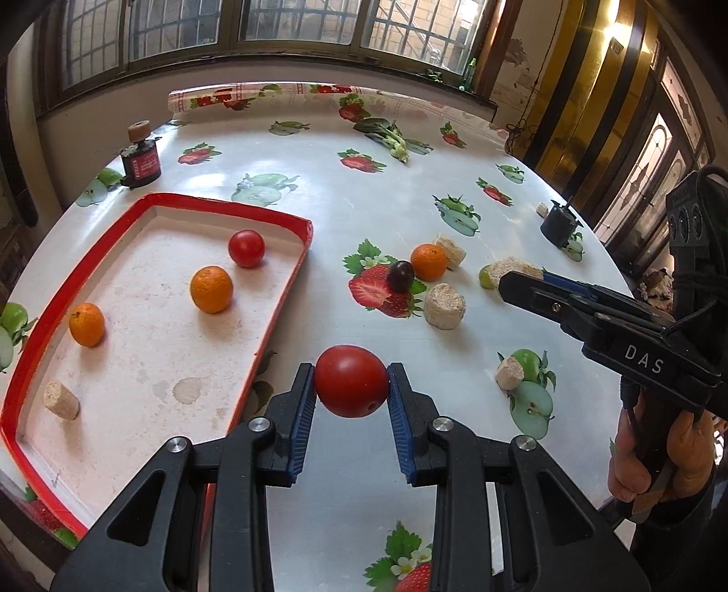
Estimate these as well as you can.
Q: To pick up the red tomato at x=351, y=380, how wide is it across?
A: about 3.0 cm
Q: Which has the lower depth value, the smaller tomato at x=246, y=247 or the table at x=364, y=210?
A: the smaller tomato
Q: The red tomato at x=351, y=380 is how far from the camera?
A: about 10.3 cm
